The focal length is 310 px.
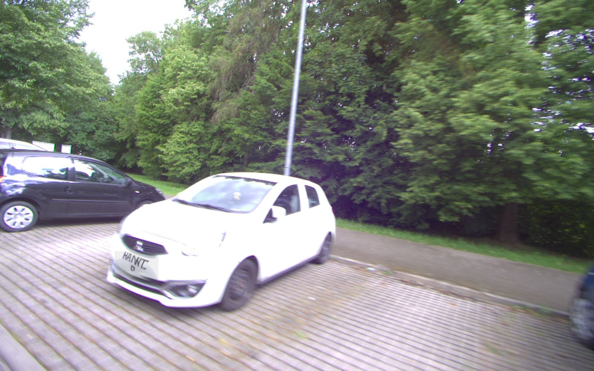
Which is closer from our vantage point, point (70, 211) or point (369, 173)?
point (70, 211)

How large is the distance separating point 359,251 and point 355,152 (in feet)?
21.1

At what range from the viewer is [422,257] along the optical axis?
6.42 metres

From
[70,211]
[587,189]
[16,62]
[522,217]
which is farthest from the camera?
[522,217]

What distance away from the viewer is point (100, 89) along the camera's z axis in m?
12.7

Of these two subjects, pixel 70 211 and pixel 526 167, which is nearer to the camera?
pixel 70 211

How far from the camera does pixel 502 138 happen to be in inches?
317

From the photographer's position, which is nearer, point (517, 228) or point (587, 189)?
point (587, 189)

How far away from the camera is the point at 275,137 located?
15.0 metres

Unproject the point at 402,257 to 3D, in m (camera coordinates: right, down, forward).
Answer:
(2.14, 1.27, 6.26)

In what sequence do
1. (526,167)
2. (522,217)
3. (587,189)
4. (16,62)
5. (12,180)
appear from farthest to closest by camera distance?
(522,217)
(16,62)
(526,167)
(587,189)
(12,180)

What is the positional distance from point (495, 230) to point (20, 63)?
18892 mm

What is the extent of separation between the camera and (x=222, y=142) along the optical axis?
21.2 metres

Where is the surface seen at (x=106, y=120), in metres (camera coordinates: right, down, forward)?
(-24.62, -9.12, 39.26)

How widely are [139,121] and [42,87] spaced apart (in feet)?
58.0

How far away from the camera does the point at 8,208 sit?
5.36 metres

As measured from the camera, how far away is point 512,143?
7.11 metres

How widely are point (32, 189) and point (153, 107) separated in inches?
1030

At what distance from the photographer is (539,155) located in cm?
703

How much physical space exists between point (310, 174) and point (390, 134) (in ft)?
11.6

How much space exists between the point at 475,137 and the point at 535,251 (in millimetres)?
5459

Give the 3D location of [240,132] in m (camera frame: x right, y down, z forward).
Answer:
(-2.79, -2.85, 14.83)

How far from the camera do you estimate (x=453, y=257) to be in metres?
6.83
